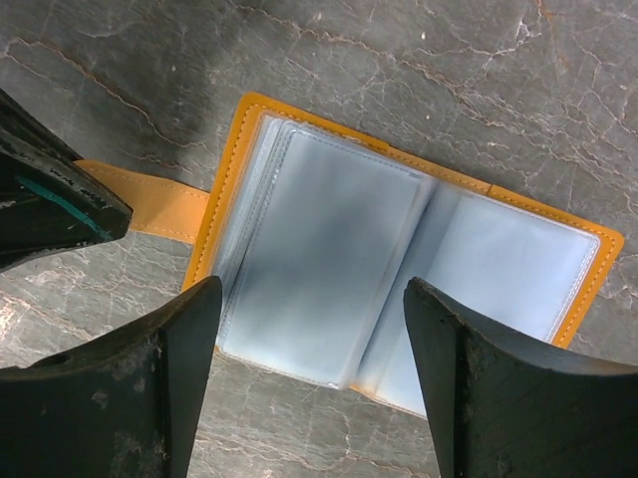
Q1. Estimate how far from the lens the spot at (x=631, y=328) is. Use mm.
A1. 188 mm.

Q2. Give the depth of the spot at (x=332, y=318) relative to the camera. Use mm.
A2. 156 mm.

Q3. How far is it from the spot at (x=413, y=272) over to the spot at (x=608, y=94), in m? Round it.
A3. 0.11 m.

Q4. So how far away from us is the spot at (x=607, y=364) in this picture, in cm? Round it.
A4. 7 cm.

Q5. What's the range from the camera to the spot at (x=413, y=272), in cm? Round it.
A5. 15 cm.

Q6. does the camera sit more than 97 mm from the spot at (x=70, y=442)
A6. No.

